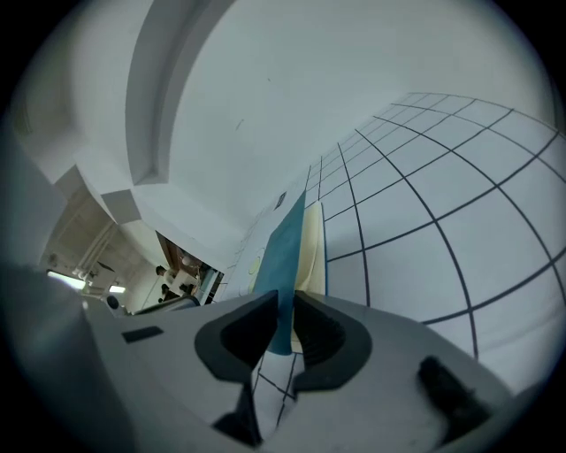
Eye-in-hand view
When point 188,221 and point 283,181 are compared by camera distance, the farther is point 188,221.
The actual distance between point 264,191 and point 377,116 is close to 0.481 m.
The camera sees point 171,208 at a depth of 0.636 m.
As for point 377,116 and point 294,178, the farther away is point 294,178.
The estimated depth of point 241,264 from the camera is 0.387 m.
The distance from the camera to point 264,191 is 0.572 m.
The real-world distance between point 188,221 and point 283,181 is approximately 0.596 m.
